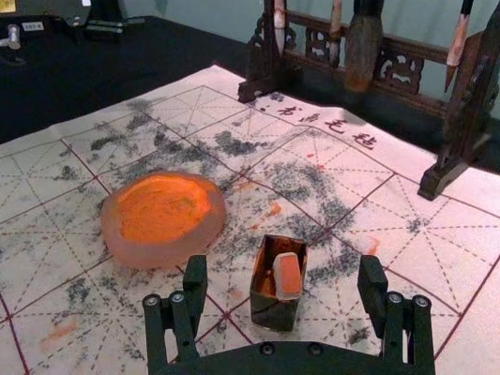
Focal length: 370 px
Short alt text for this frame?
Gripper over a small open container

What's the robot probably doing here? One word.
Grasping

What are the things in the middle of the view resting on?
An ink-smudged white mat with gridlines

From end to end, how long is the pale block seen at column 287, row 277, in centimeters?
2.3 cm

